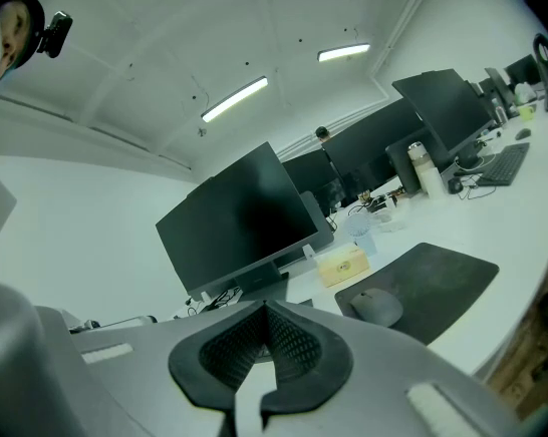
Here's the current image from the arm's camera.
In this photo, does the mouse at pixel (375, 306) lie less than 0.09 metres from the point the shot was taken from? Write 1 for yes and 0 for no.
0

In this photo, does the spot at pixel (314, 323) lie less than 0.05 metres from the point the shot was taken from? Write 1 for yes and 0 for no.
0

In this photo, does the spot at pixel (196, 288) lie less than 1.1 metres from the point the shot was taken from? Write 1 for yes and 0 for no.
1

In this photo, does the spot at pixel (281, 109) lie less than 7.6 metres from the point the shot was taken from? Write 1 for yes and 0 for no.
1

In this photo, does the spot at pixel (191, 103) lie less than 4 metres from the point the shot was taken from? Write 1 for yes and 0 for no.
1

